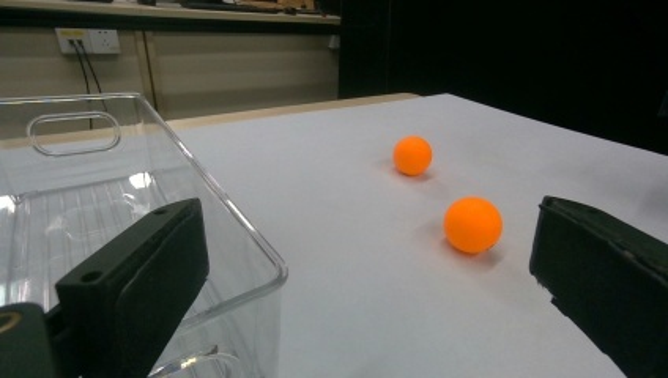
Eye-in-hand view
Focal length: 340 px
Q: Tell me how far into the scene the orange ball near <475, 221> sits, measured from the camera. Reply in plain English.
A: Estimated at 23 cm.
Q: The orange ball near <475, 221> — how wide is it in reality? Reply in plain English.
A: 4 cm
